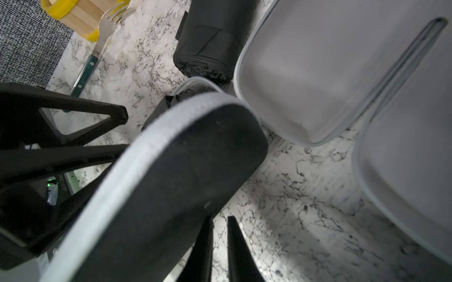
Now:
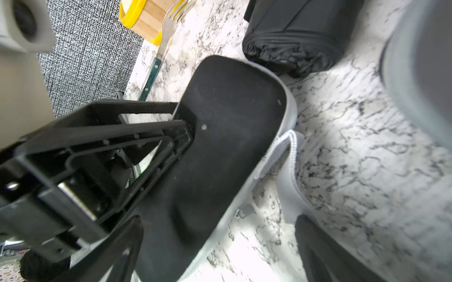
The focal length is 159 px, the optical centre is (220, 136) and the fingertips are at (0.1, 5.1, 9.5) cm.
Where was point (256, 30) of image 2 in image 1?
[180, 50]
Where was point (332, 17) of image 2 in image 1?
[225, 52]
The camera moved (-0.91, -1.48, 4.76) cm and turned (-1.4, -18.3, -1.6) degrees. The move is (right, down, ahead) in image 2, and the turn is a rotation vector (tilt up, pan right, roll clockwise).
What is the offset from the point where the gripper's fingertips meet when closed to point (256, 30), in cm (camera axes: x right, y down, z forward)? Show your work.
In image 1: (180, 50)
Lens distortion: small
With the camera's turn undone = (180, 50) rotated by (1.4, 18.3, 1.6) degrees = (234, 47)
Shift in x = 234 - 256 = -22 px
Pixels from centre = 234 - 220 = 14 px
Depth = (focal length * move right - pixels from centre * move ahead) / shift = (159 * (-0.91) - 14 * 4.76) / (-22) = (-144.69 - 66.64) / (-22) = -211.33 / (-22) = 9.6 cm
Right of the camera: about 2.2 cm
Down from the camera: about -6.0 cm
Offset = (right, down, depth) - fingertips = (2.2, -6.0, 9.6) - (0.1, 5.1, 9.5) = (2.1, -11.1, 0.1) cm
Between the fingers? no
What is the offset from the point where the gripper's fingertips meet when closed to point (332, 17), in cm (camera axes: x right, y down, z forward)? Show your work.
In image 1: (225, 52)
Lens distortion: small
With the camera's turn undone = (225, 52) rotated by (1.4, 18.3, 1.6) degrees = (281, 42)
Shift in x = 281 - 332 = -51 px
Pixels from centre = 281 - 220 = 61 px
Depth = (focal length * move right - pixels from centre * move ahead) / shift = (159 * (-0.91) - 61 * 4.76) / (-51) = (-144.69 - 290.36) / (-51) = -435.05 / (-51) = 8.5 cm
Right of the camera: about 6.1 cm
Down from the camera: about -6.0 cm
Offset = (right, down, depth) - fingertips = (6.1, -6.0, 8.5) - (0.1, 5.1, 9.5) = (6.0, -11.1, -1.0) cm
Between the fingers? no
